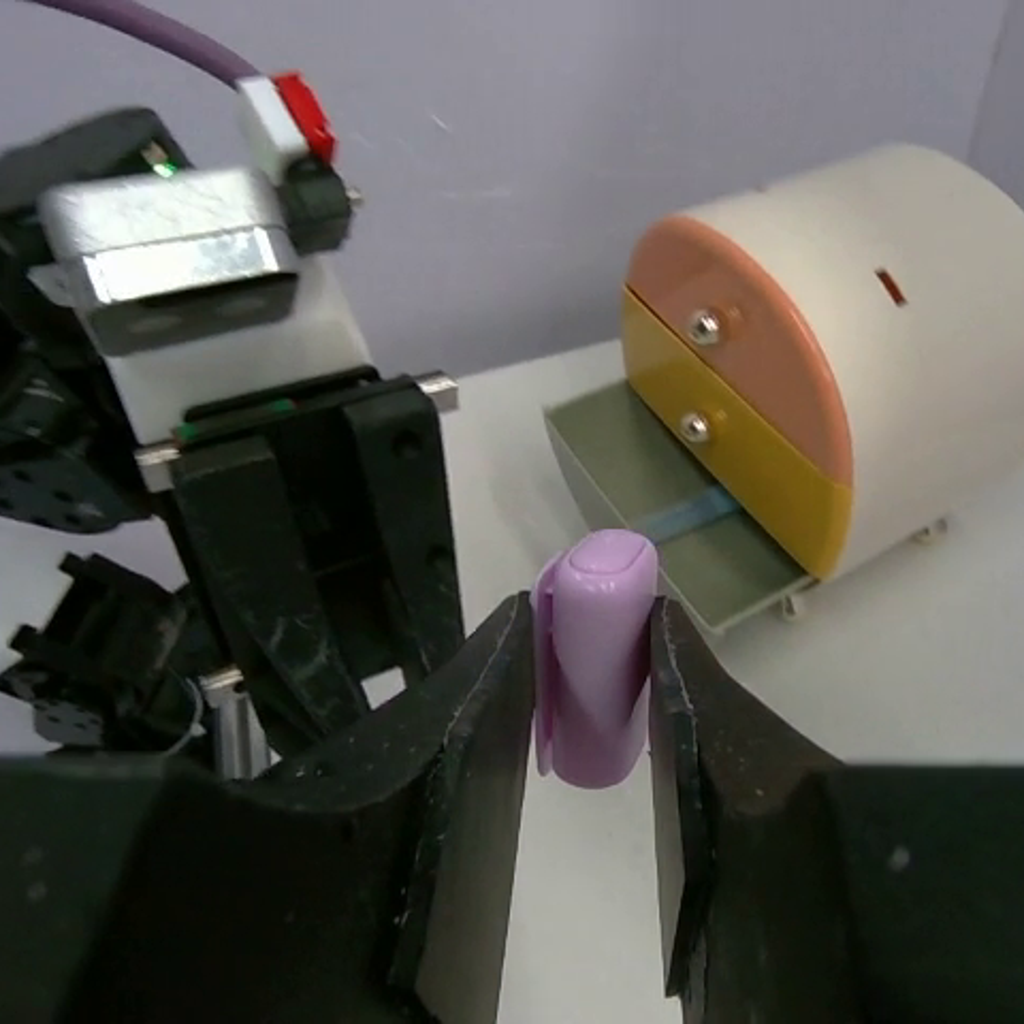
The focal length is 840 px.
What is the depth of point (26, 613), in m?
0.416
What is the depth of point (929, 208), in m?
0.453
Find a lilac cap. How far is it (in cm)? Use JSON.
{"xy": [594, 596], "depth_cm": 13.4}
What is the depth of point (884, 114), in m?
0.759
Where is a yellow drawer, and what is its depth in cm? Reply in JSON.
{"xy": [760, 468], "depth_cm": 48.3}
